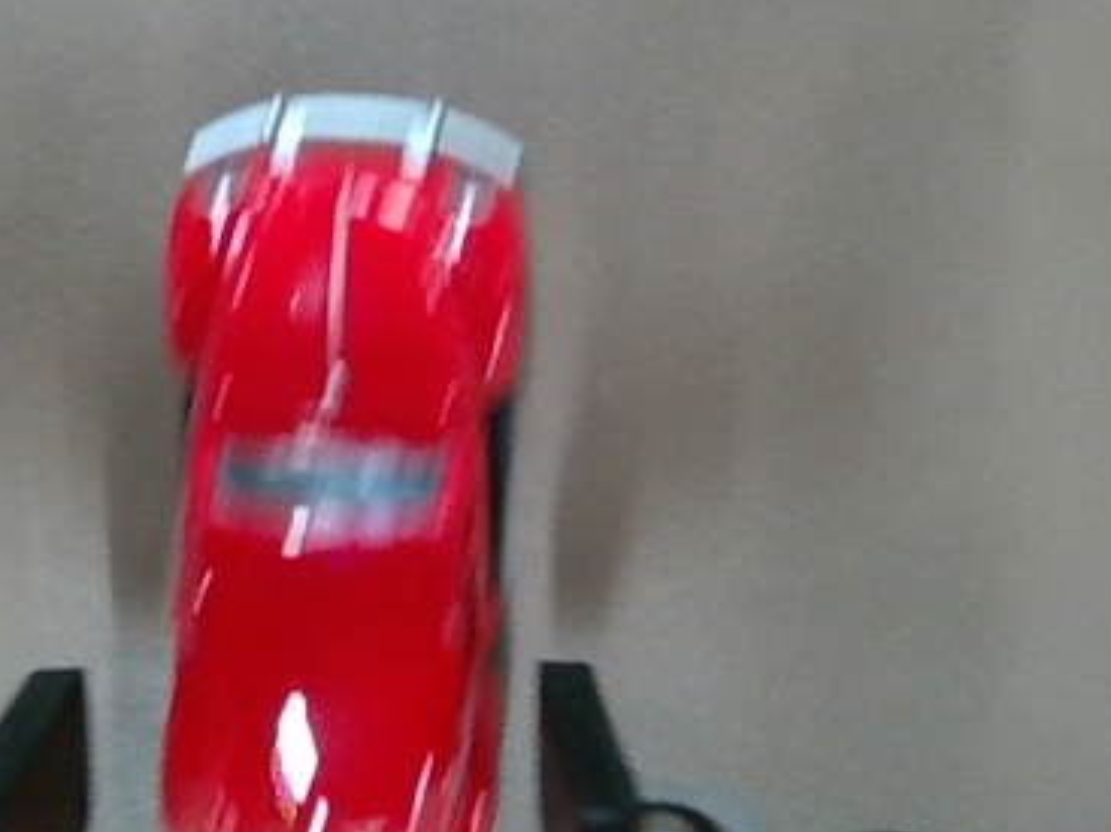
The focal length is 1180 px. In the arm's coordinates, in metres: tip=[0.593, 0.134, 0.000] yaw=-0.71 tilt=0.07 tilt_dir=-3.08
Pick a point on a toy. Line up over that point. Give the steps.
Toy: pixel (349, 234)
Spot straight below the gripper: (314, 719)
Offset right in the picture ~ 0.009 m
Offset up in the picture ~ 0.071 m
Picture right, in the arm's axes = (cos(yaw), sin(yaw)) = (cos(-0.71), sin(-0.71)) = (0.758, -0.652)
Picture up, in the arm's axes = (-sin(yaw), cos(yaw)) = (0.652, 0.758)
Move = offset right * picture right + offset up * picture up = 0.009 * (0.758, -0.652) + 0.071 * (0.652, 0.758) = (0.053, 0.048) m
Goal = tip + move = (0.593, 0.134) + (0.053, 0.048) = (0.646, 0.182) m
Distance to move = sqrt(0.053**2 + 0.048**2) = 0.072 m
Lined up already (within 0.02 m)? 0.072 >= 0.02, so no
